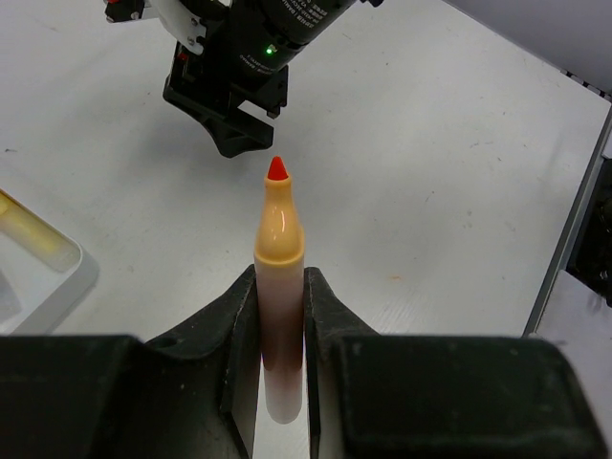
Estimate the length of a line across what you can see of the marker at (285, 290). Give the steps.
True span ≈ 1.3 cm
Endpoints: (257, 290), (302, 290)
Span in the image = 302 − 257 = 45 px
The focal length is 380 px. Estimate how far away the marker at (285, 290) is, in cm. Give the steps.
Depth = focal length × true span / span in the image = 380 × 1.3 / 45 = 11.0 cm
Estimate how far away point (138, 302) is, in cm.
33.4
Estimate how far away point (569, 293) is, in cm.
41.2
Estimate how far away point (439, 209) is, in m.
0.43
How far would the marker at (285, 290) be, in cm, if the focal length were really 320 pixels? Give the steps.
Depth = focal length × true span / span in the image = 320 × 1.3 / 45 = 9.2 cm
